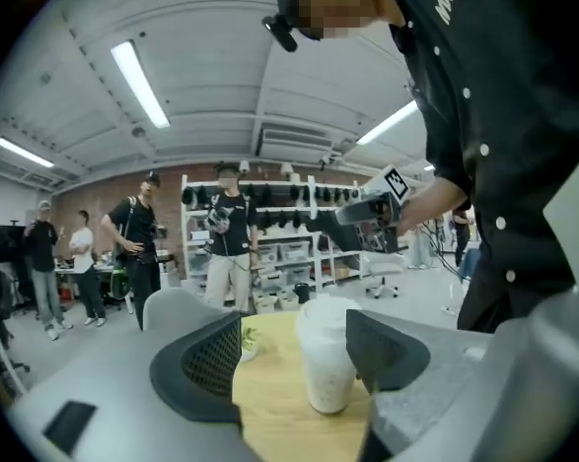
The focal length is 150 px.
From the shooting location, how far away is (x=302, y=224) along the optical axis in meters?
2.402

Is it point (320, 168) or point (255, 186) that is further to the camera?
point (320, 168)

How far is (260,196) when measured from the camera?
231.8 centimetres

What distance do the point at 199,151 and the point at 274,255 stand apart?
2479 mm

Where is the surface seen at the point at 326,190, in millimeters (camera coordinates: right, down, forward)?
(658, -723, 2565)

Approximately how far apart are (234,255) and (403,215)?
4.505 ft

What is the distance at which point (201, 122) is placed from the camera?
6.597 ft

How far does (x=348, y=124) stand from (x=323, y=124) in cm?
45.3

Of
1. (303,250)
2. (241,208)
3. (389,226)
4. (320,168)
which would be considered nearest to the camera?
(389,226)

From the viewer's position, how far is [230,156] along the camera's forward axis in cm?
266.2

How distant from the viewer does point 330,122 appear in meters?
2.211

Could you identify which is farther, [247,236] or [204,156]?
[204,156]

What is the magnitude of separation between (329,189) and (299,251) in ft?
4.166

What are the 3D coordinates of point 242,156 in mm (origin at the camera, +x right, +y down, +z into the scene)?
(-937, -1475, 2741)

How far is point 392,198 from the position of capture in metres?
0.219

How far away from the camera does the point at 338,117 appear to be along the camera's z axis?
2073 millimetres

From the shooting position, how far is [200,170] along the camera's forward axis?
8.349 feet

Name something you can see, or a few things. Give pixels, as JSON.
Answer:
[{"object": "bottle", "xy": [325, 371]}]
